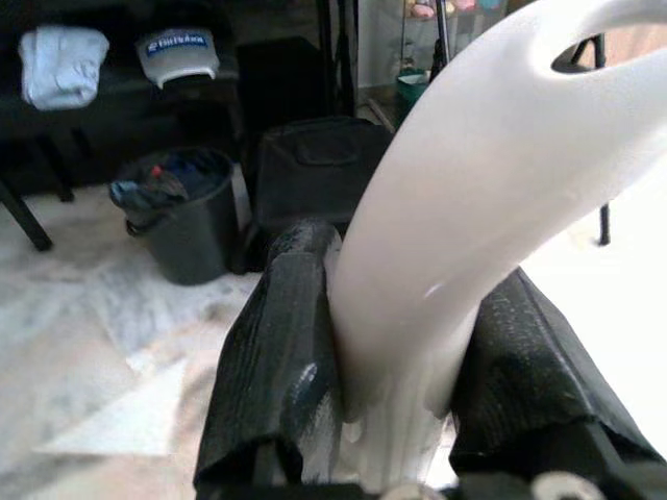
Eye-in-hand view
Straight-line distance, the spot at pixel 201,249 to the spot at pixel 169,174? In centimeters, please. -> 18.6 cm
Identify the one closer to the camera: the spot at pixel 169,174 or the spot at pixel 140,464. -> the spot at pixel 140,464
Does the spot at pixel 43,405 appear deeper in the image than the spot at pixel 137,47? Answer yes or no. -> no
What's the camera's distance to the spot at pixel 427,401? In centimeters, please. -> 6.6 cm
